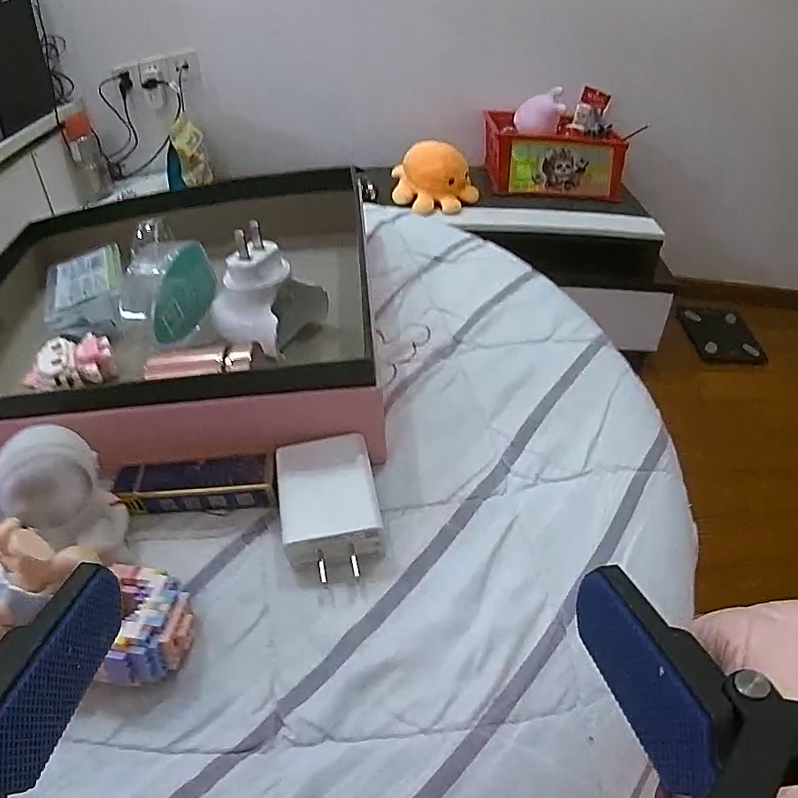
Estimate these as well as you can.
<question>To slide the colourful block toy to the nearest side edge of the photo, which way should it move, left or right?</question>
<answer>left</answer>
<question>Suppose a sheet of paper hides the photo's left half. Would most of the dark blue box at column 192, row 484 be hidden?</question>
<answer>yes</answer>
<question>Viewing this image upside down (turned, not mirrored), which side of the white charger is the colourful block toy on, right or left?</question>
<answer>right</answer>
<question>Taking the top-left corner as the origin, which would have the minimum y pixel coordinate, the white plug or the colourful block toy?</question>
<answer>the white plug</answer>
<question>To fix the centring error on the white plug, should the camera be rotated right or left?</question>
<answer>left</answer>
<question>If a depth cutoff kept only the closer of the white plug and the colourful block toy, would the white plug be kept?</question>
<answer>no</answer>
